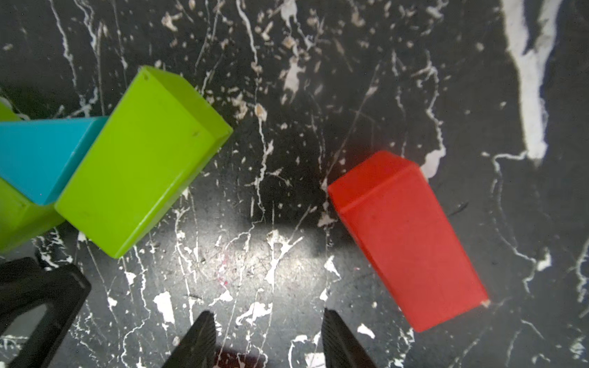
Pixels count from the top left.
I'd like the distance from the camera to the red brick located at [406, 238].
84 mm
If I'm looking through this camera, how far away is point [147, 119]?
69 mm
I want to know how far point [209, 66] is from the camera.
94 mm
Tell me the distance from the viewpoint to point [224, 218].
112 mm
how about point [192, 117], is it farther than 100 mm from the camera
Nope
